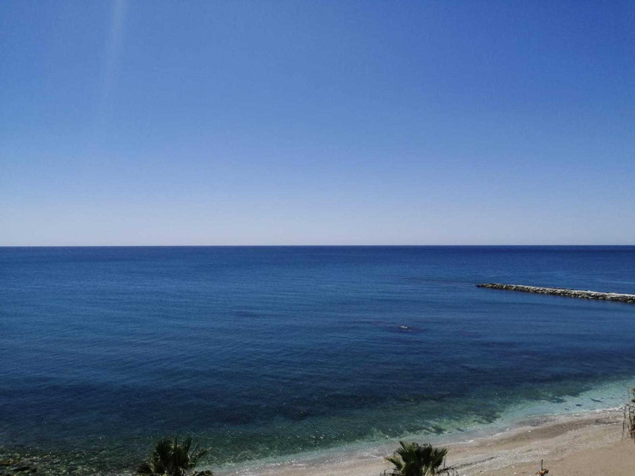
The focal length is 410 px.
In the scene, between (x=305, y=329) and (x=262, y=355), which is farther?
(x=305, y=329)

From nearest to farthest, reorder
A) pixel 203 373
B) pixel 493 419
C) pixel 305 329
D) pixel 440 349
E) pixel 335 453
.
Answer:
1. pixel 335 453
2. pixel 493 419
3. pixel 203 373
4. pixel 440 349
5. pixel 305 329

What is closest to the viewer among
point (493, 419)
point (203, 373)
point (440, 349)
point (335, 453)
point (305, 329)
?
point (335, 453)

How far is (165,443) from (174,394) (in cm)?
2066

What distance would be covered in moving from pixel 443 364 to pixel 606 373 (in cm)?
1553

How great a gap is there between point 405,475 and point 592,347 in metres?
46.7

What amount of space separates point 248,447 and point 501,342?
38.6 m

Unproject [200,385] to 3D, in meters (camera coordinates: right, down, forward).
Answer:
(-10.43, 13.15, 36.72)

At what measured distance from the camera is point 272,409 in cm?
3194

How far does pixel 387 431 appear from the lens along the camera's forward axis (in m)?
28.5

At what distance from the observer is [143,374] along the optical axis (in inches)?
1555

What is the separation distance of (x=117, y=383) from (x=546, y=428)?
34919 mm

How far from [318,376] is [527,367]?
859 inches

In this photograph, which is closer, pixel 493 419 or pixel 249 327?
pixel 493 419

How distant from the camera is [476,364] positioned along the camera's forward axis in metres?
43.2

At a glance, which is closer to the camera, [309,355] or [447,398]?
[447,398]

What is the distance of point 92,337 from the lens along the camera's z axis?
5341 cm

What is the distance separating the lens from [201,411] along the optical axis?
104ft

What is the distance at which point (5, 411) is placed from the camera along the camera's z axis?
3105 cm

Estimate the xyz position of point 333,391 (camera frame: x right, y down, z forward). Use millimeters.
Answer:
(1392, 13288, 35656)

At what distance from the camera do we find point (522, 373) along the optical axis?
4059 cm

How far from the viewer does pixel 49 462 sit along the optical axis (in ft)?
79.9

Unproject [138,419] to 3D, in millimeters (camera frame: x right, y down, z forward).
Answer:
(-13079, 13253, 30109)
